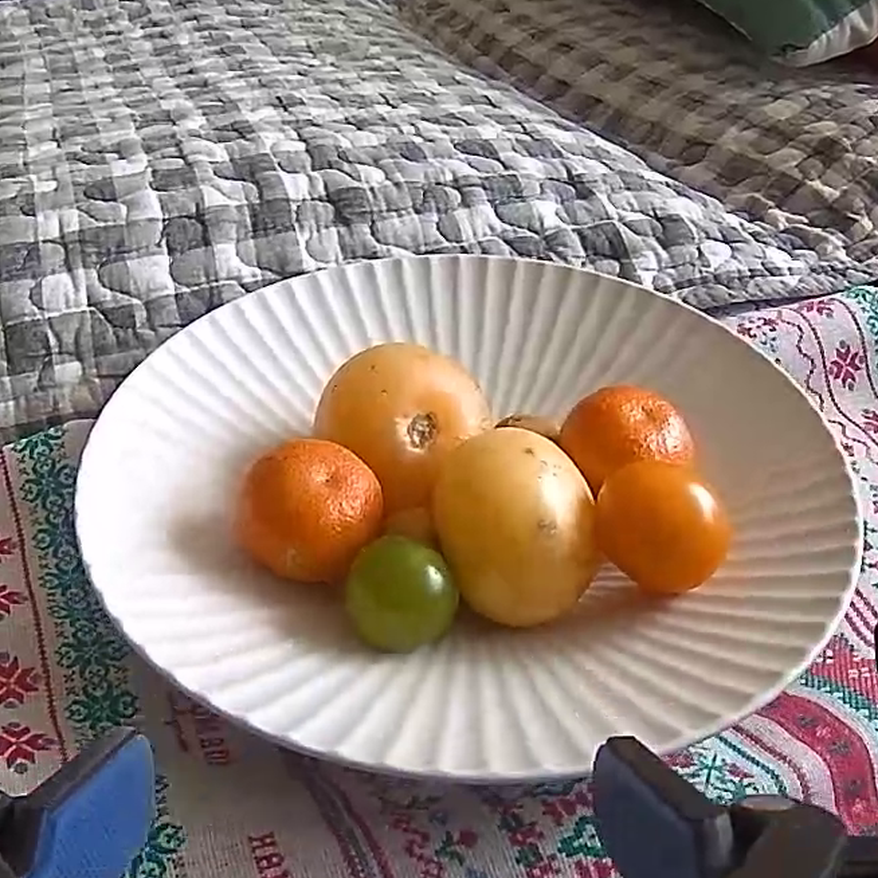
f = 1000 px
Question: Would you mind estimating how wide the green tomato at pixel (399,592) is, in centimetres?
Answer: It's about 2.6 cm across.

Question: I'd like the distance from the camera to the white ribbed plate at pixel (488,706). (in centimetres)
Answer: It's about 22.2 cm away.

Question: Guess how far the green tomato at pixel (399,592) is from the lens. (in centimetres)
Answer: The green tomato at pixel (399,592) sits about 23.7 cm away.

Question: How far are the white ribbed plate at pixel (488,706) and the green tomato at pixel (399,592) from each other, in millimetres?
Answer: roughly 35 mm

